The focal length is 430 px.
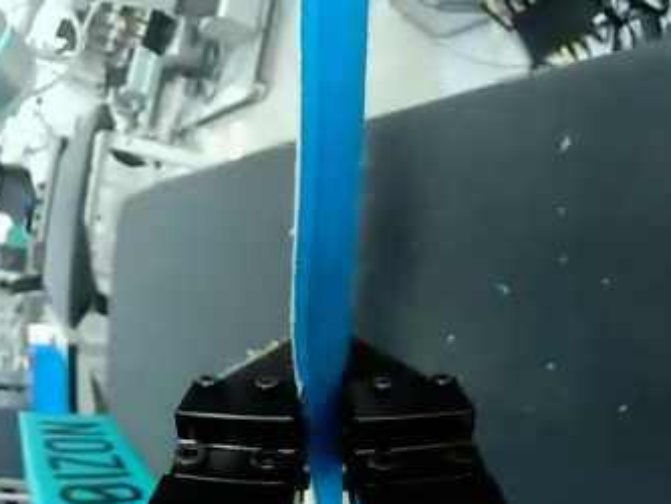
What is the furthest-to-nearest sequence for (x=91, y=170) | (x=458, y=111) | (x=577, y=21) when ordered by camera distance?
(x=91, y=170), (x=577, y=21), (x=458, y=111)

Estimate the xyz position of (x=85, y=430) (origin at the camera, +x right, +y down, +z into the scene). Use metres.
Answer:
(-0.366, 0.283, 0.522)

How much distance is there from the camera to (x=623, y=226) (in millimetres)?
138

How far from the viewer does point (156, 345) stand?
46.1 cm

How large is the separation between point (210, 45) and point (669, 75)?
2.312 m

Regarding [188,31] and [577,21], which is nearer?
[577,21]

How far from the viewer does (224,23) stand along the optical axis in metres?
1.627

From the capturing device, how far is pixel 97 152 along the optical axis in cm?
111.2

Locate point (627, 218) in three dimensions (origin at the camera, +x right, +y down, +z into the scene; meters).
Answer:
(0.113, -0.008, 0.137)

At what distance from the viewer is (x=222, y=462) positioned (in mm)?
71

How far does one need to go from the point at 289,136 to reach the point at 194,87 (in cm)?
99.0

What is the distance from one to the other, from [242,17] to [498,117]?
71.25 inches

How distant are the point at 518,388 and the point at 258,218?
225 millimetres

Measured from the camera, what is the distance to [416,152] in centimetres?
21.8

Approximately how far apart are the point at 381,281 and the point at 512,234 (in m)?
0.077

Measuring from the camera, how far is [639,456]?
11.9 centimetres

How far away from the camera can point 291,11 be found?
167.0cm

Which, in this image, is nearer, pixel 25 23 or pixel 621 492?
pixel 621 492

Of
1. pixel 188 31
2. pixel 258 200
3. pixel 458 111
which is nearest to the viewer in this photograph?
pixel 458 111

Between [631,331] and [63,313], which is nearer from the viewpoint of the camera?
[631,331]

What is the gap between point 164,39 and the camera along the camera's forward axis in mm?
1984

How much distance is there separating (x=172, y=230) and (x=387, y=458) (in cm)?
43.6

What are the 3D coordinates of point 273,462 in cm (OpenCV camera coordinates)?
(-1.1, 3.9, 7.1)
